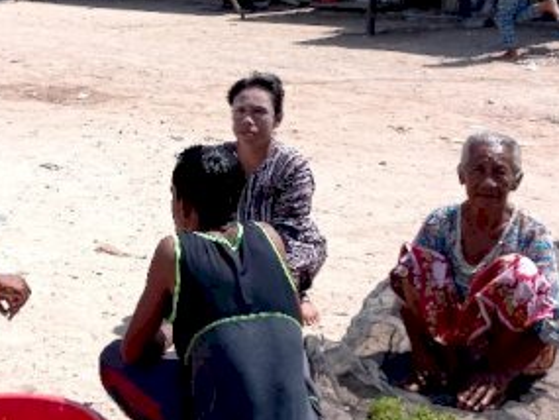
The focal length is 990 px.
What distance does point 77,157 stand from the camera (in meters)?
7.33

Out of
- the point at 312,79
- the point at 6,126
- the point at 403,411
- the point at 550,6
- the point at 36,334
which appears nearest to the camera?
the point at 403,411

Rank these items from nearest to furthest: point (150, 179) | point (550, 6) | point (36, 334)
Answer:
point (36, 334) < point (150, 179) < point (550, 6)

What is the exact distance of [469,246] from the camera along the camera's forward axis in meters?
3.75

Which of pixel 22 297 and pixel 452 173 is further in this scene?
pixel 452 173

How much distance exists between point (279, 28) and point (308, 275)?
41.7 ft

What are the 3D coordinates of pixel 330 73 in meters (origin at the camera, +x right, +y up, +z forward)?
(0.58, 1.58, 11.55)

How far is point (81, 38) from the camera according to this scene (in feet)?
47.6

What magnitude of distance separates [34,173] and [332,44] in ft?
26.3

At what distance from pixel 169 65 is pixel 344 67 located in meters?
2.09

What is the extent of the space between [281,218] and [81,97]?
20.6 feet

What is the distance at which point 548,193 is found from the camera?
6.71 m

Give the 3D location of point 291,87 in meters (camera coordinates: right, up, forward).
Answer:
(0.12, 1.30, 10.54)

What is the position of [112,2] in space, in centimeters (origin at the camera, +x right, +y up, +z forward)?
(-351, 439, 2053)

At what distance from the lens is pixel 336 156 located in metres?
7.58

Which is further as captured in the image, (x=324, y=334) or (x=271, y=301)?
(x=324, y=334)

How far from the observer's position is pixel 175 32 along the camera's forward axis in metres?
15.5

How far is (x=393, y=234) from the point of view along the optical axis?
19.2ft

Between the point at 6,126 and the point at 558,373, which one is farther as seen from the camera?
the point at 6,126

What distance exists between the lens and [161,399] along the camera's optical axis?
2.88 meters

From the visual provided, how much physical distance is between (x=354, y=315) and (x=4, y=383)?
167 centimetres

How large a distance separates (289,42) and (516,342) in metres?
11.2

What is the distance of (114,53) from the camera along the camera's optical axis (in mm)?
12891
